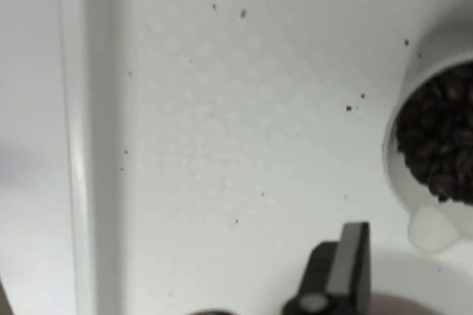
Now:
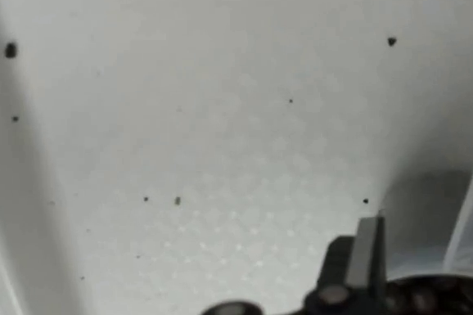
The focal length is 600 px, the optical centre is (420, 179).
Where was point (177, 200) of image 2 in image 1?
[245, 11]
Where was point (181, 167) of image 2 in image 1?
out of view
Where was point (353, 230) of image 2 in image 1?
[389, 64]
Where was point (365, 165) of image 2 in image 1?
[414, 9]
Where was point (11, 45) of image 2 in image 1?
out of view
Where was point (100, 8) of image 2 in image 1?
out of view
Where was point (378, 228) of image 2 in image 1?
on the gripper
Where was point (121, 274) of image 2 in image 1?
[171, 72]
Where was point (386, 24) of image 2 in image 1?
out of view
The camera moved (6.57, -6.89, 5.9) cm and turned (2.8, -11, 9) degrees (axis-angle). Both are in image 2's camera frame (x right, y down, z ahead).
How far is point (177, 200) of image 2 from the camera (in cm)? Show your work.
In image 1: (245, 11)
Lens distortion: small
Without the rotation = (245, 11) rotated by (-2.8, 11, -9) degrees = (345, 67)
Shift in x = 345 - 177 = 168 px
Pixels from centre = 345 - 420 = -75 px
Depth = (focal length * move right - pixels from centre * move ahead) / shift = (600 * 6.57 - (-75) * 5.9) / 168 = (3942 - (-442.5)) / 168 = 4384.5 / 168 = 26.1 cm
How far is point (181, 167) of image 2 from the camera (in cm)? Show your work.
In image 1: out of view, so can't triangulate
Estimated depth ~ 25.4 cm
